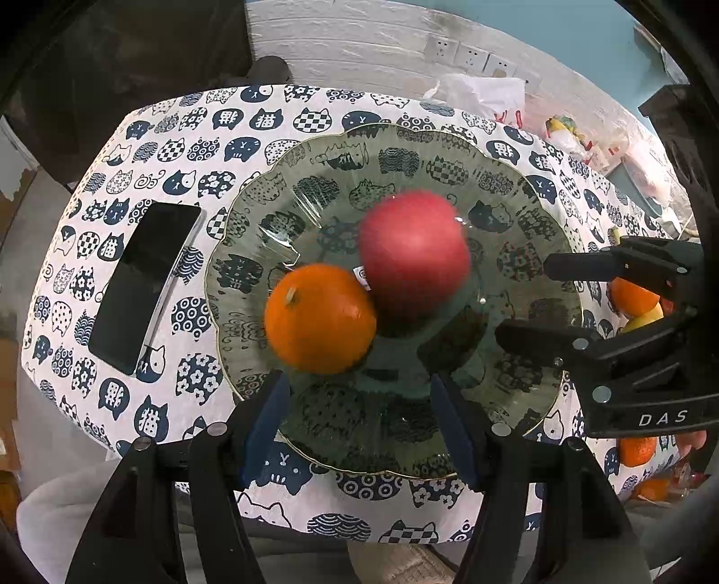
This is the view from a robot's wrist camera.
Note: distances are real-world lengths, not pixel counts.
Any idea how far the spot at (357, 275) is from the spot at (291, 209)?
Roughly 7.2 centimetres.
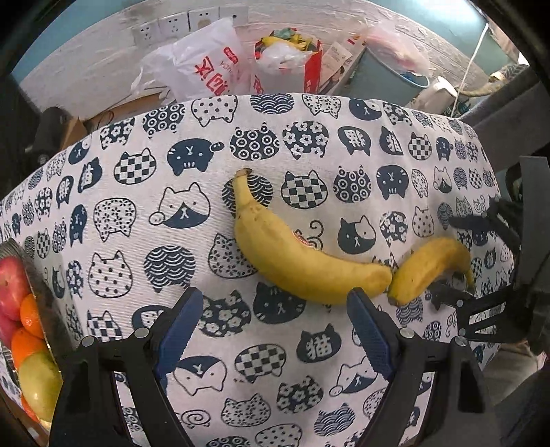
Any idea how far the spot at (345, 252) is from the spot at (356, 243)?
Roughly 1.4 centimetres.
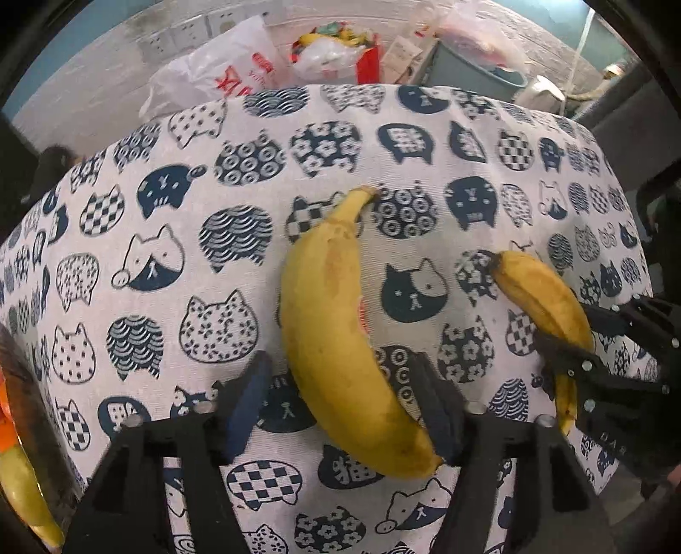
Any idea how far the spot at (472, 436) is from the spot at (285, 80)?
Roughly 64.0 centimetres.
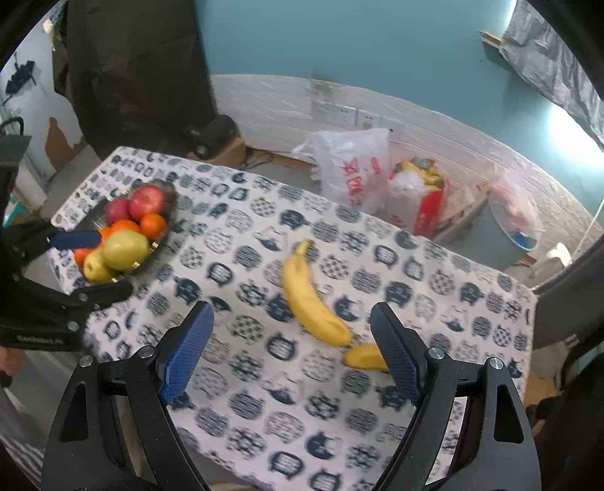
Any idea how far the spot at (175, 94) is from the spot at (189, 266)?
Roughly 82.6 centimetres.
